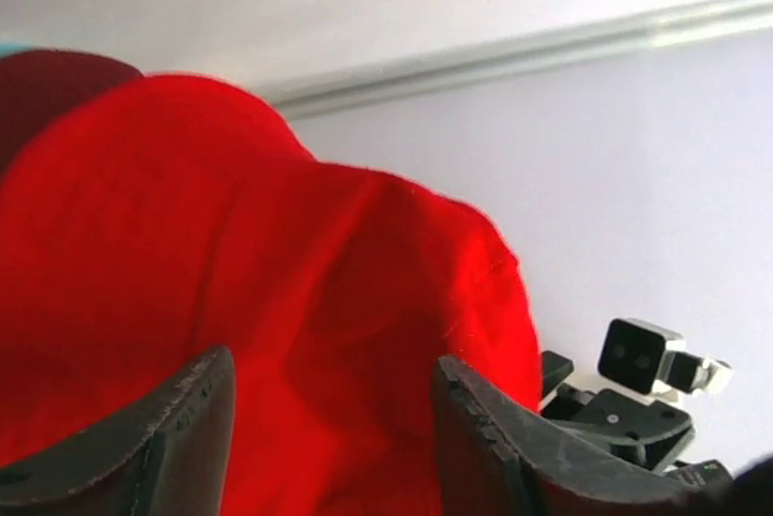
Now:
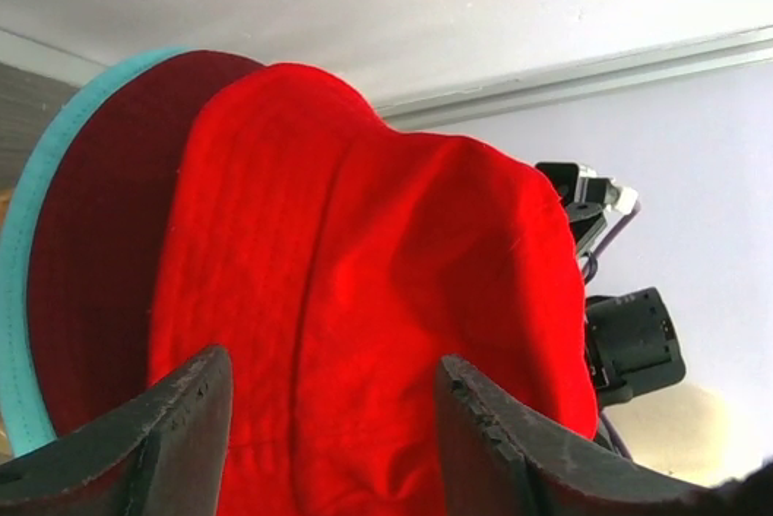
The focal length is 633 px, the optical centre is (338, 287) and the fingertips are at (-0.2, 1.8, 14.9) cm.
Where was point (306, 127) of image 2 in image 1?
[178, 163]
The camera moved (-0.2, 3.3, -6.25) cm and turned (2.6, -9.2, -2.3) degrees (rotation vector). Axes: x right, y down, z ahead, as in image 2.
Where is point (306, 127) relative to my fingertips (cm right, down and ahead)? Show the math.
In image 1: (178, 163)
Lens distortion: small
Without the rotation = (178, 163) rotated by (-2.6, 9.2, 2.3) degrees = (288, 191)
Disparity in y = 191 − 127 = 64 px
Pixels from centre = 191 − 287 = -96 px
Depth = (focal length × move down − pixels from centre × move ahead) ÷ disparity = (633 × 3.3 − (-96) × (-6.25)) ÷ 64 = (2088.9 − 600) ÷ 64 = 1488.9 ÷ 64 = 23.3 cm
Right of the camera = (x − centre x) × depth ÷ focal length = (306 − 338) × 23.3 ÷ 633 = -1.2 cm
Down from the camera = (y − centre y) × depth ÷ focal length = (127 − 287) × 23.3 ÷ 633 = -5.9 cm
Offset = (right, down, depth) − fingertips = (-1.2, -5.9, 23.3) − (-0.2, 1.8, 14.9) = (-1.0, -7.7, 8.4) cm
Between the fingers? no
